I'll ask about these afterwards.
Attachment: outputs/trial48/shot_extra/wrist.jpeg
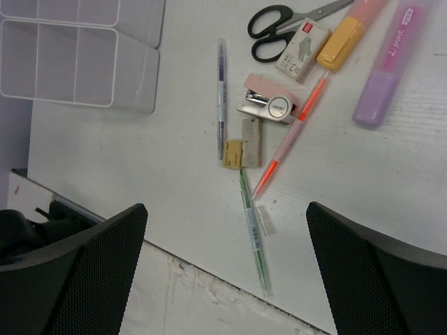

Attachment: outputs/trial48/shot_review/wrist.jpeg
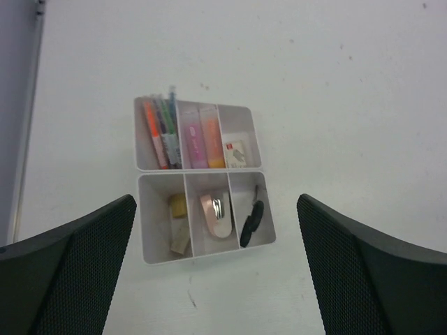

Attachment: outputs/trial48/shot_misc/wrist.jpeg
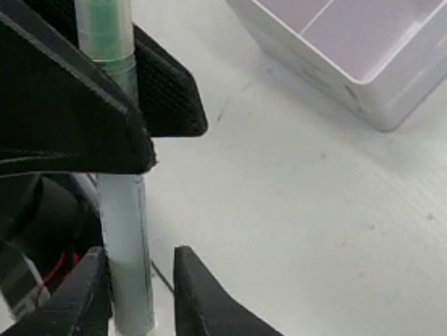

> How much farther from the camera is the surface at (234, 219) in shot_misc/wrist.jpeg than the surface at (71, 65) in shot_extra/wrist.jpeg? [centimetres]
10.3 cm
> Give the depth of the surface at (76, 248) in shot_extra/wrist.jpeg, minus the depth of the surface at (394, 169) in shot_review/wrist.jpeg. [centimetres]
-33.5 cm
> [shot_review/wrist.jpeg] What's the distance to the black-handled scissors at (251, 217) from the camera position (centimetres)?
33.0 cm
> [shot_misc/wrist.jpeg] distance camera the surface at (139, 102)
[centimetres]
12.3 cm
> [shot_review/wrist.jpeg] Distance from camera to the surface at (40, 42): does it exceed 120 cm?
No
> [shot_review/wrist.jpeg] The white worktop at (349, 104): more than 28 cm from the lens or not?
Yes
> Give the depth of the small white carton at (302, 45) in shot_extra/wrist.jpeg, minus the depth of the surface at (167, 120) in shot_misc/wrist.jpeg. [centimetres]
14.1 cm
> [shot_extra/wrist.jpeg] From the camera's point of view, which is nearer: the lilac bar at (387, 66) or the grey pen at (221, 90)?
The lilac bar
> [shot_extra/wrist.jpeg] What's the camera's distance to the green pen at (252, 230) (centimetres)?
30.8 cm
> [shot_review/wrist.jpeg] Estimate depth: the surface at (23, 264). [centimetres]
6.9 cm
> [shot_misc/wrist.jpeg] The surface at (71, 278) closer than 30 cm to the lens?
Yes
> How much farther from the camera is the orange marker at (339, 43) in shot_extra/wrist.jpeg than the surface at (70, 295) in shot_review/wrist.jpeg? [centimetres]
15.7 cm
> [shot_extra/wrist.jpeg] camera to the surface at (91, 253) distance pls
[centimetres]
9.2 cm
